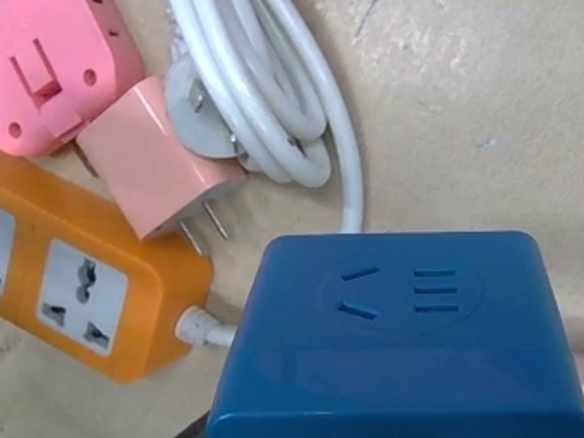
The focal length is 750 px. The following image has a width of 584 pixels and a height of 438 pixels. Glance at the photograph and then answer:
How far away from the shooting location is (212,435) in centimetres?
11.4

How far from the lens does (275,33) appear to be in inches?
9.79

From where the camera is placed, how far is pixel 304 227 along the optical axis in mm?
271

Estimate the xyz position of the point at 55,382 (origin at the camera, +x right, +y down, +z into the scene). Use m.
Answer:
(-0.100, 0.071, 0.333)

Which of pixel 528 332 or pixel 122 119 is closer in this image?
pixel 528 332

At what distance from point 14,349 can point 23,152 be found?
92 mm

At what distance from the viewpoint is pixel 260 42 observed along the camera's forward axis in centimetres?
24.2

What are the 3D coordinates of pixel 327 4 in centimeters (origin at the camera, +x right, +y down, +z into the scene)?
(1.3, -7.1, 25.6)

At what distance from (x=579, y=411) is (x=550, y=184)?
0.460 feet

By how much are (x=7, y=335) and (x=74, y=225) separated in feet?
0.305

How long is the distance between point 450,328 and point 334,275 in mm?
29

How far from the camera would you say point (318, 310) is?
0.438ft

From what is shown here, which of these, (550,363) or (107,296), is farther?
(107,296)

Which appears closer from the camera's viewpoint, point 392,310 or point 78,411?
point 392,310

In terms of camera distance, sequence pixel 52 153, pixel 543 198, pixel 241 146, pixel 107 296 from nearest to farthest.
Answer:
pixel 543 198, pixel 241 146, pixel 107 296, pixel 52 153

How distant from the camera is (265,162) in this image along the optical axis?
0.240 meters

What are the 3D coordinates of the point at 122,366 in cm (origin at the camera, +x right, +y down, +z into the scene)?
(-6.0, 5.4, 27.7)

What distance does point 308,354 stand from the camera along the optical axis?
0.399ft

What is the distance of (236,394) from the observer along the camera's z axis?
116 mm

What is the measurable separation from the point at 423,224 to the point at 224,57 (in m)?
0.083

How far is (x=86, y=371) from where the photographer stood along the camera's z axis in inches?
12.80

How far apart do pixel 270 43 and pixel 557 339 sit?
0.159 meters

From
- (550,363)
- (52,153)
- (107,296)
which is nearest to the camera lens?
(550,363)
